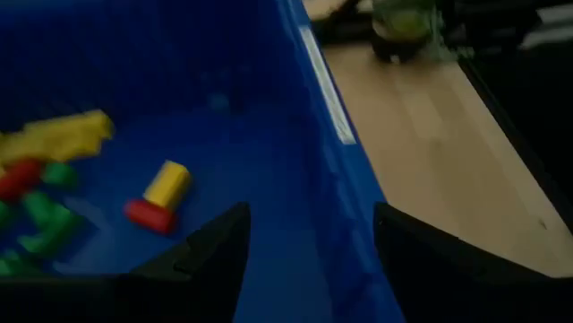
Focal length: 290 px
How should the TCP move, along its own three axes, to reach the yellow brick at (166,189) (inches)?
left: 7.0 in, then down: 4.4 in, then forward: 10.1 in
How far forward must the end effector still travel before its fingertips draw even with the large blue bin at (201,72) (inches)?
13.3 in
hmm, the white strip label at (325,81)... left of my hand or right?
right
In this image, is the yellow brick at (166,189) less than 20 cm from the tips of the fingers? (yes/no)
no
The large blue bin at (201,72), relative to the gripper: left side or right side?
left
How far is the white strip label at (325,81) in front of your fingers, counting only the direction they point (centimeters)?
12.8 cm
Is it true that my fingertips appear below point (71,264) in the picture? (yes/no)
no
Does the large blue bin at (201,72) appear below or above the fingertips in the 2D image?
above
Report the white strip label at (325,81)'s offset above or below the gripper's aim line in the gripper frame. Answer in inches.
up: 1.6 in
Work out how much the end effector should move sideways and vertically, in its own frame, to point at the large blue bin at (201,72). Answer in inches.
left: 5.4 in, then up: 1.5 in
